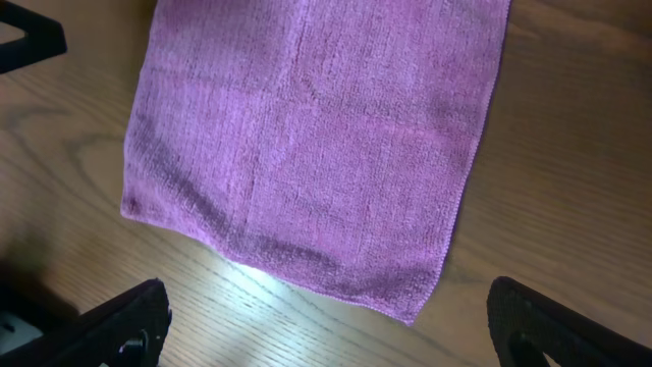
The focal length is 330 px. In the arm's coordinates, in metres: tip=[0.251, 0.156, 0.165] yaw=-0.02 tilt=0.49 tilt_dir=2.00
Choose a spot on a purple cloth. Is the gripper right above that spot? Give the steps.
Purple cloth: at (309, 112)
Where the gripper would land: (372, 227)
Gap right in the picture ≈ -0.053 m
Gap up in the picture ≈ 0.093 m
Picture right, in the arm's axes = (cos(yaw), sin(yaw)) = (cos(-0.02), sin(-0.02)) = (1.000, -0.020)
Picture up, in the arm's axes = (-sin(yaw), cos(yaw)) = (0.020, 1.000)
Move = gap right × picture right + gap up × picture up = -0.053 × (1.000, -0.020) + 0.093 × (0.020, 1.000) = (-0.051, 0.094) m
Goal = tip + move = (0.251, 0.156) + (-0.051, 0.094) = (0.200, 0.250) m
Distance to move = √((-0.051)² + 0.094²) = 0.107 m
Lined up (within 0.02 m)? 0.107 ≥ 0.02, so no
